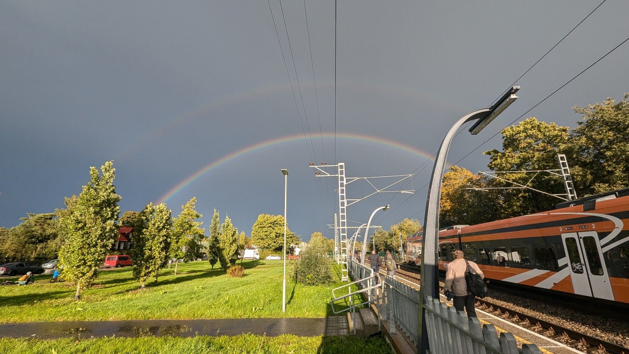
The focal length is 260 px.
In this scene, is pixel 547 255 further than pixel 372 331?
Yes

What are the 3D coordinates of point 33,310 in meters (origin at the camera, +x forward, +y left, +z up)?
(11.14, 12.02, -5.72)

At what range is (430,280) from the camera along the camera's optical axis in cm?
419

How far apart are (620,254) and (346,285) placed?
26.5 ft

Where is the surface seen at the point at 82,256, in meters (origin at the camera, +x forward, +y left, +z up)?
(14.38, 12.80, -4.39)

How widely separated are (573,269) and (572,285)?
0.55 metres

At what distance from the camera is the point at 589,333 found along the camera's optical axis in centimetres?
724

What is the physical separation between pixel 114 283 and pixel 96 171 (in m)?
11.4

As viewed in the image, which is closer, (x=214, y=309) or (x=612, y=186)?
(x=214, y=309)

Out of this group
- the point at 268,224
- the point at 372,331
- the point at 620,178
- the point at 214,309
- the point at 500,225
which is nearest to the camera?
the point at 372,331

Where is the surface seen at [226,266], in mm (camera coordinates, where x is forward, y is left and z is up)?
(30297, 10240, -10424)

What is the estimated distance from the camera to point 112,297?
14289 millimetres

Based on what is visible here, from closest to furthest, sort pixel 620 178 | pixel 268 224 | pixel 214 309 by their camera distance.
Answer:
pixel 214 309
pixel 620 178
pixel 268 224

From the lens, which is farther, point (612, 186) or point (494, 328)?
point (612, 186)

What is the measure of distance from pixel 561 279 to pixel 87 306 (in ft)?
64.5

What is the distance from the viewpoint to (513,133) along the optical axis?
26.3 meters

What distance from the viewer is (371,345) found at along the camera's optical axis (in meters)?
6.09

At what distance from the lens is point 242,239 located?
187ft

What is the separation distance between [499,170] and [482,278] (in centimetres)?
2578

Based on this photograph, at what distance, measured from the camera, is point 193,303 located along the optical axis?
39.4ft

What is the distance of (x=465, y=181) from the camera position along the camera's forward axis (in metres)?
34.2

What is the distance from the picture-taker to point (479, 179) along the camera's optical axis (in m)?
31.9

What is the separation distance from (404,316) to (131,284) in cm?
2276
